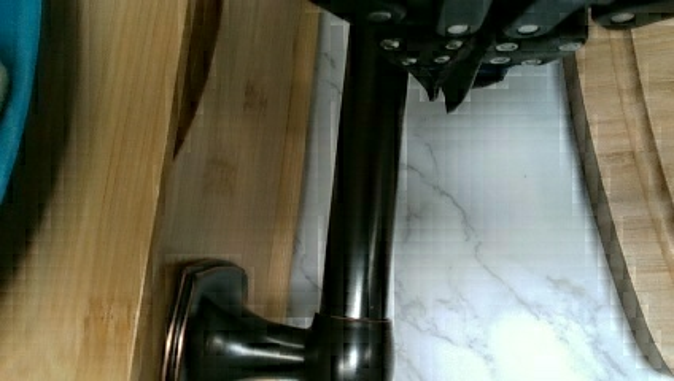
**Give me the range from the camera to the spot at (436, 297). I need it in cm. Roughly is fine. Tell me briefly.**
The spot at (436, 297) is at a depth of 24cm.

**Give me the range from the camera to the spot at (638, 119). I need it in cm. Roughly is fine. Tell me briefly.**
The spot at (638, 119) is at a depth of 22cm.

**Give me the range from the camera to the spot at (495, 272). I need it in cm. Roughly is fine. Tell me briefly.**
The spot at (495, 272) is at a depth of 24cm.

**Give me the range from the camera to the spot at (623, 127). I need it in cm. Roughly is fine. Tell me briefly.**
The spot at (623, 127) is at a depth of 22cm.

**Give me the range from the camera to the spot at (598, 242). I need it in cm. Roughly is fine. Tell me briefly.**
The spot at (598, 242) is at a depth of 23cm.

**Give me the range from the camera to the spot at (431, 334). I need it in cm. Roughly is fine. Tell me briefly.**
The spot at (431, 334) is at a depth of 24cm.

